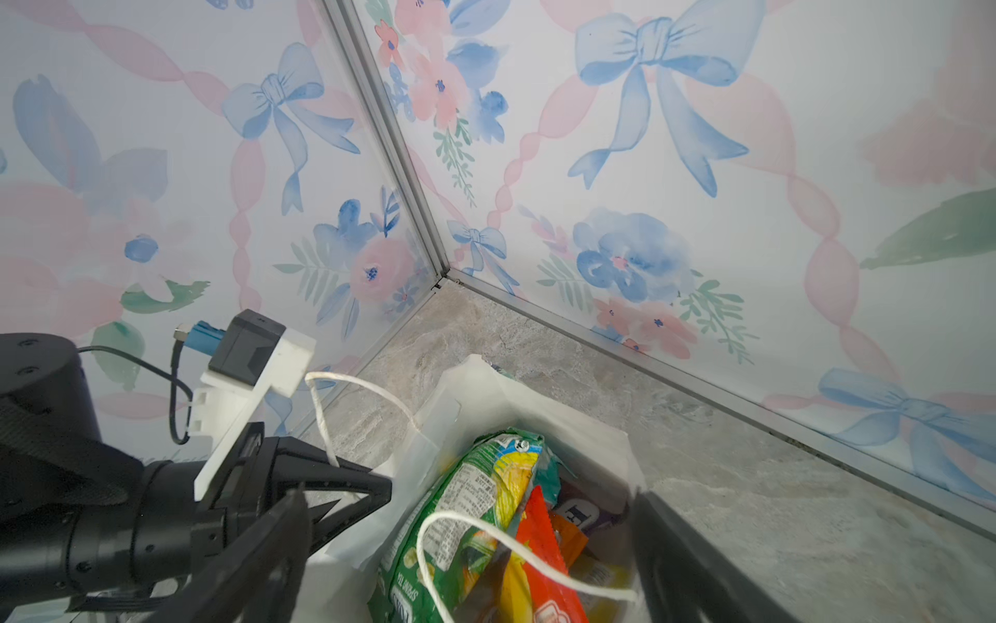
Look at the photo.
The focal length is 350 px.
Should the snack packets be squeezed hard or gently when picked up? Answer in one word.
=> Gently
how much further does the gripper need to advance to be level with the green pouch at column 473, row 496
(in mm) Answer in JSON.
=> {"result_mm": 116}
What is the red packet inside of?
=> The red packet is inside the open white bag.
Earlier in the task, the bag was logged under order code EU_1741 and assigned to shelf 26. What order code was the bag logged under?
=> EU_1741
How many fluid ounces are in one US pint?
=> 16 fluid ounces
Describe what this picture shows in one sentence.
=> A black gripper reaches toward an open white bag of colourful packets on a grey stone-look surface, with floral and bow-patterned panels behind it.
